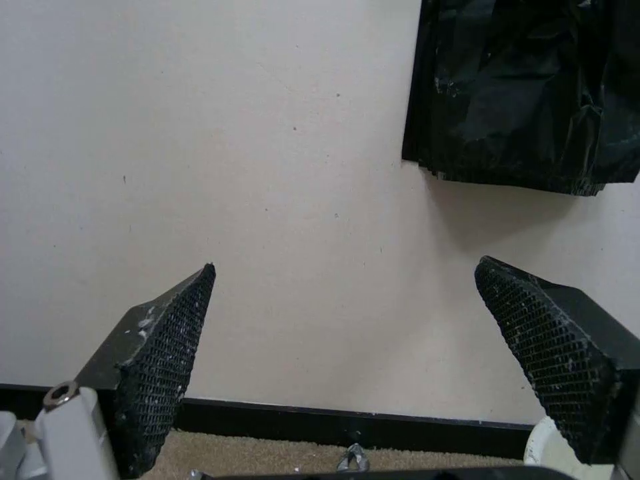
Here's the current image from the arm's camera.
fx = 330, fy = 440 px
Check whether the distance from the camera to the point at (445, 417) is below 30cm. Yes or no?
no
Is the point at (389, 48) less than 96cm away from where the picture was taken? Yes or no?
yes
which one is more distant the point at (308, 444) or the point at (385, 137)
The more distant is the point at (308, 444).
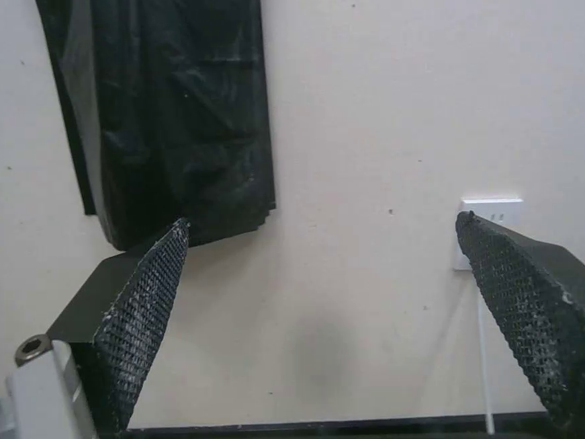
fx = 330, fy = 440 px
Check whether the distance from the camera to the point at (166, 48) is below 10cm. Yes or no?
no
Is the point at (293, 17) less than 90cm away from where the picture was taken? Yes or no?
yes
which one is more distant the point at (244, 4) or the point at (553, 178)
The more distant is the point at (553, 178).
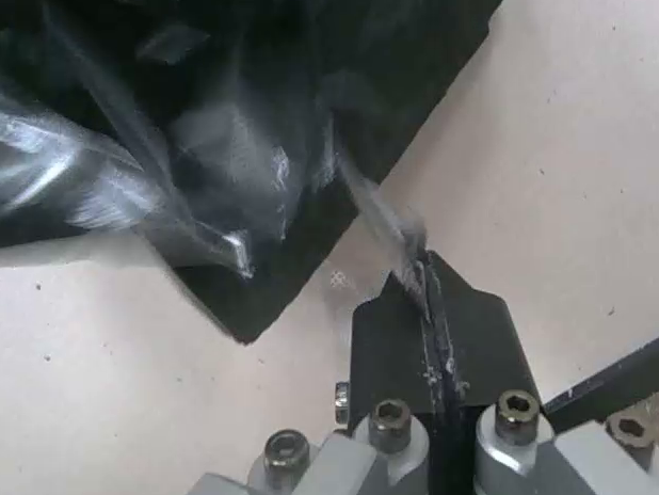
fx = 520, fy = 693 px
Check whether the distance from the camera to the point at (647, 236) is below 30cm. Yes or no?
no
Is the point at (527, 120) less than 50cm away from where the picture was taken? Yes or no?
yes
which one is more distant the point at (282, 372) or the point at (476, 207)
The more distant is the point at (282, 372).
